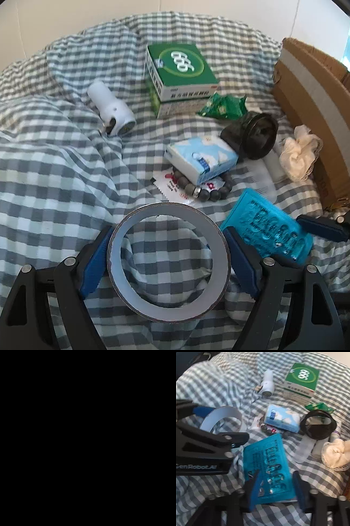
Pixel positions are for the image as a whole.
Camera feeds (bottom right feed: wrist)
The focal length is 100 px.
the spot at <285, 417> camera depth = 0.188 m
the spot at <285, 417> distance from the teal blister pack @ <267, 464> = 0.105 m
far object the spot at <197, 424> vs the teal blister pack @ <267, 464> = the spot at <197, 424>
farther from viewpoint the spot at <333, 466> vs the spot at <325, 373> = the spot at <325, 373>
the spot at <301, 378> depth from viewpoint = 0.191 m
